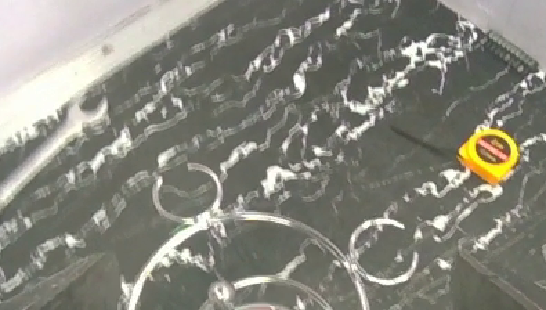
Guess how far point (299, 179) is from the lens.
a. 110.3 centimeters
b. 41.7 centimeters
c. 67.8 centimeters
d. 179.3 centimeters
c.
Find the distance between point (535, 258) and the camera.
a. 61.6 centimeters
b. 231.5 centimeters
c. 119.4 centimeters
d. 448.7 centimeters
a.
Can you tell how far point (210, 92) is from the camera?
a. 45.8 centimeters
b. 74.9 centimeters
b.
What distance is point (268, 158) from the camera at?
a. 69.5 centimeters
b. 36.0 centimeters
a.
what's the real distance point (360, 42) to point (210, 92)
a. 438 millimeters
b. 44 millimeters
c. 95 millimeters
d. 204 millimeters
d.
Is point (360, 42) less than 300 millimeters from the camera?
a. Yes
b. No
b.
